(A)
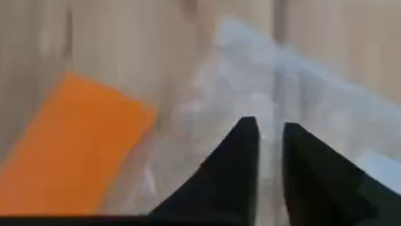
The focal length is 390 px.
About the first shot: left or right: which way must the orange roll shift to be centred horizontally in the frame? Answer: right
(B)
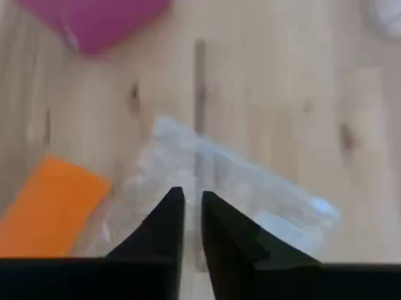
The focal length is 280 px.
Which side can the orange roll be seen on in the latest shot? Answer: left
